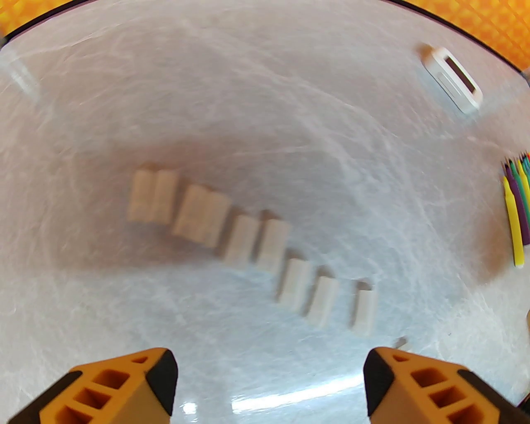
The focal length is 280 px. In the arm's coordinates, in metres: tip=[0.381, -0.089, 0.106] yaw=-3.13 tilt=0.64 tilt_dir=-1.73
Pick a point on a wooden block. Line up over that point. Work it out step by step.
Wooden block: pixel (248, 244)
Spot straight below the gripper: (232, 310)
Gap right in the picture ≈ 0.012 m
Gap up in the picture ≈ 0.047 m
Picture right, in the arm's axes = (cos(yaw), sin(yaw)) = (cos(-3.13), sin(-3.13)) = (-1.000, -0.012)
Picture up, in the arm's axes = (-sin(yaw), cos(yaw)) = (0.012, -1.000)
Move = gap right × picture right + gap up × picture up = 0.012 × (-1.000, -0.012) + 0.047 × (0.012, -1.000) = (-0.011, -0.047) m
Target = tip + move = (0.381, -0.089) + (-0.011, -0.047) = (0.370, -0.136) m
Distance to move = √((-0.011)² + (-0.047)²) = 0.048 m
Lined up already (within 0.02 m)? 0.048 ≥ 0.02, so no
